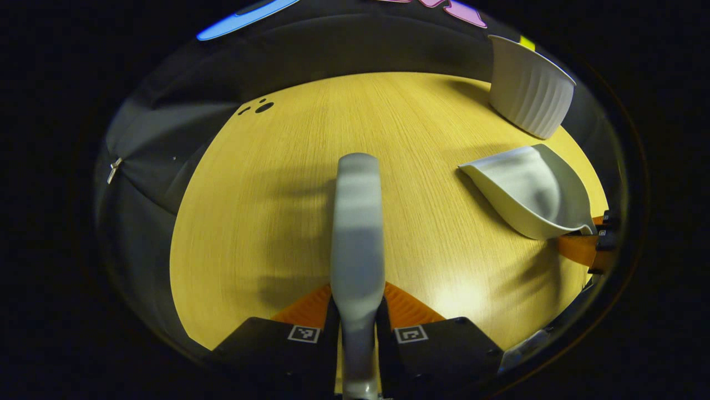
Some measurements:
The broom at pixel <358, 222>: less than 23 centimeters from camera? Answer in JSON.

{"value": true}

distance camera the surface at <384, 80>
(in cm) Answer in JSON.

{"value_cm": 33.5}

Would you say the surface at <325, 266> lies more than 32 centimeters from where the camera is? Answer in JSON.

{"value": false}

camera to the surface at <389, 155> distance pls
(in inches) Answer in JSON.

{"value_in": 8.2}

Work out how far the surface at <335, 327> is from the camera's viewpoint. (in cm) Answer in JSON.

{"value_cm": 8.3}

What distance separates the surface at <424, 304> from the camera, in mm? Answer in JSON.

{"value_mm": 96}

